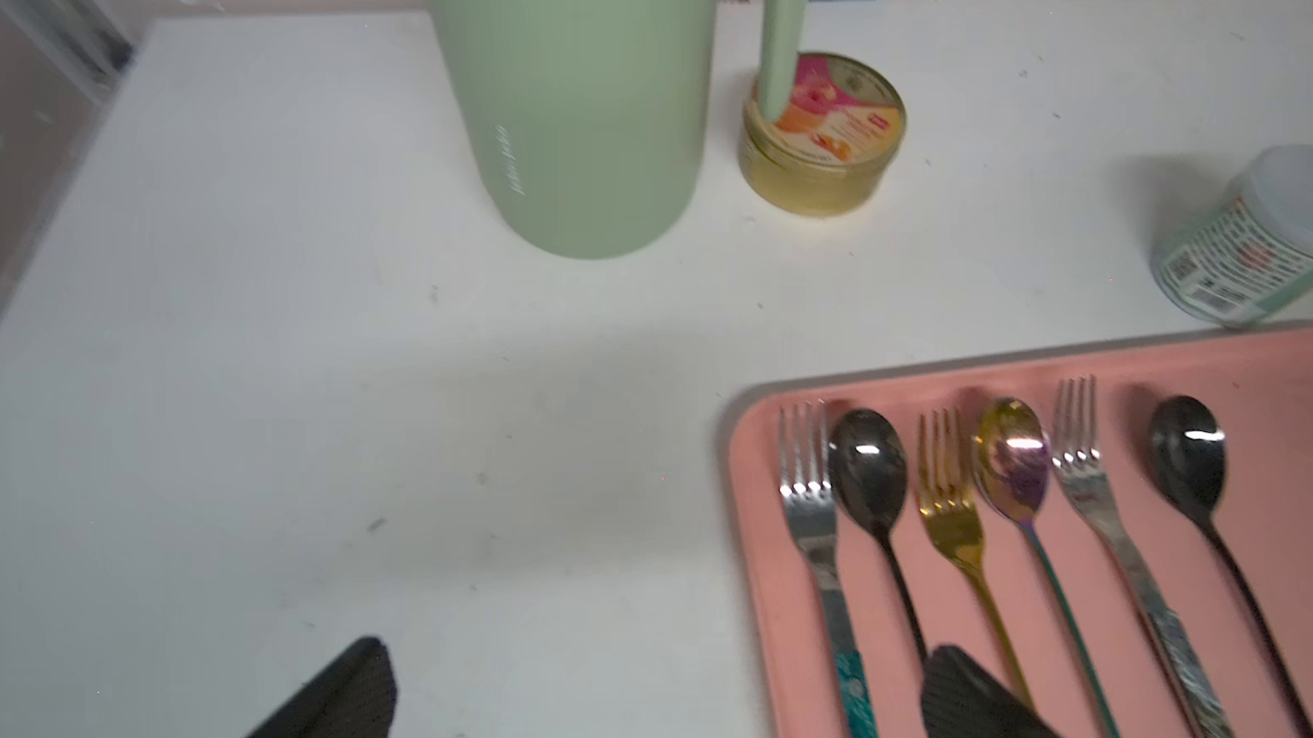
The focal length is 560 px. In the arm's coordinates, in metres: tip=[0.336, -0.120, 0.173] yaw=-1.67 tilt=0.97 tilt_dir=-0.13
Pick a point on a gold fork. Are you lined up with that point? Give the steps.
Gold fork: pixel (948, 509)
Going straight down, the gripper lands at: (646, 669)
Gap right in the image: about 0.143 m
Gap up in the image: about 0.062 m
Image right, in the arm's axes = (cos(yaw), sin(yaw)) = (cos(-1.67), sin(-1.67)) = (-0.099, -0.995)
Image up, in the arm's axes = (-sin(yaw), cos(yaw)) = (0.995, -0.099)
Move = gap right * image right + gap up * image up = 0.143 * (-0.099, -0.995) + 0.062 * (0.995, -0.099) = (0.048, -0.148) m
Target = tip + move = (0.336, -0.120) + (0.048, -0.148) = (0.384, -0.268) m
Length of the move = sqrt(0.048^2 + (-0.148)^2) = 0.156 m
Lined up (within 0.02 m)? 0.156 >= 0.02, so no
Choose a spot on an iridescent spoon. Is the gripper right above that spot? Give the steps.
Iridescent spoon: pixel (1014, 457)
Going straight down, the gripper lands at: (646, 669)
Gap right in the image: about 0.173 m
Gap up in the image: about 0.083 m
Image right, in the arm's axes = (cos(yaw), sin(yaw)) = (cos(-1.67), sin(-1.67)) = (-0.099, -0.995)
Image up, in the arm's axes = (-sin(yaw), cos(yaw)) = (0.995, -0.099)
Move = gap right * image right + gap up * image up = 0.173 * (-0.099, -0.995) + 0.083 * (0.995, -0.099) = (0.065, -0.180) m
Target = tip + move = (0.336, -0.120) + (0.065, -0.180) = (0.401, -0.300) m
Length of the move = sqrt(0.065^2 + (-0.180)^2) = 0.191 m
Lined up (within 0.02 m)? 0.191 >= 0.02, so no
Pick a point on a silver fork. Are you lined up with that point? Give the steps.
Silver fork: pixel (1075, 447)
Going straight down, the gripper lands at: (646, 669)
Gap right in the image: about 0.218 m
Gap up in the image: about 0.093 m
Image right, in the arm's axes = (cos(yaw), sin(yaw)) = (cos(-1.67), sin(-1.67)) = (-0.099, -0.995)
Image up, in the arm's axes = (-sin(yaw), cos(yaw)) = (0.995, -0.099)
Move = gap right * image right + gap up * image up = 0.218 * (-0.099, -0.995) + 0.093 * (0.995, -0.099) = (0.071, -0.226) m
Target = tip + move = (0.336, -0.120) + (0.071, -0.226) = (0.407, -0.346) m
Length of the move = sqrt(0.071^2 + (-0.226)^2) = 0.237 m
Lined up (within 0.02 m)? 0.237 >= 0.02, so no
